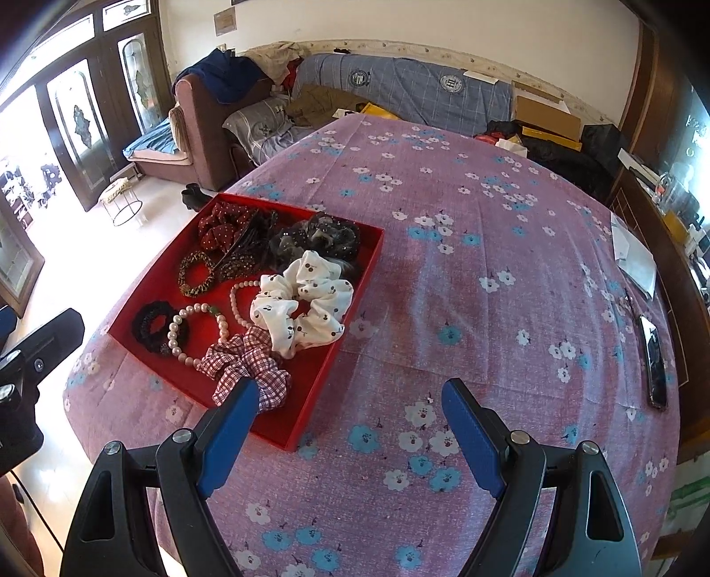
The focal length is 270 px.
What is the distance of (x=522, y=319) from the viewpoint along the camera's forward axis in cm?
26.8

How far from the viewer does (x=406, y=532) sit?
0.16 meters

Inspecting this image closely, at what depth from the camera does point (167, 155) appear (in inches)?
59.72

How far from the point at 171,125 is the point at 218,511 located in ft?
6.70

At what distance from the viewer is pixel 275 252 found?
9.98 inches

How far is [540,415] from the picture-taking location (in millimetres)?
206

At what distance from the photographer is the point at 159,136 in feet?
5.50

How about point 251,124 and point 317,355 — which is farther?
point 251,124

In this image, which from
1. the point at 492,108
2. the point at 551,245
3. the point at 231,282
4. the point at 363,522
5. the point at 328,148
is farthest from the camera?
the point at 492,108

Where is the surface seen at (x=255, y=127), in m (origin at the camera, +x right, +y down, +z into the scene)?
(-0.566, -1.060, 1.294)

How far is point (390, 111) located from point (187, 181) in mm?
1616

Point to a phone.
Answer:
(655, 362)

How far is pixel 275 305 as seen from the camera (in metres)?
0.20

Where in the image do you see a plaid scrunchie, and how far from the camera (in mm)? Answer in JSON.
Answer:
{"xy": [246, 362], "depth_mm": 205}

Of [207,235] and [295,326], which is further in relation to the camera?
[207,235]

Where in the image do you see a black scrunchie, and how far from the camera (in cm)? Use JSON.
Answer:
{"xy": [151, 326], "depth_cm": 24.3}

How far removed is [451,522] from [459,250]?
303mm

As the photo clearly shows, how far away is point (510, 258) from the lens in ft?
1.05

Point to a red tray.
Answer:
(355, 302)

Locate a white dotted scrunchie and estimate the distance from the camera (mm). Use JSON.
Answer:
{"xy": [306, 304], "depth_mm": 238}

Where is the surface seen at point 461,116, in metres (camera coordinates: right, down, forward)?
(0.620, -1.058, 1.156)

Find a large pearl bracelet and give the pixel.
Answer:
[195, 331]

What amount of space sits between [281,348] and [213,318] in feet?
0.33
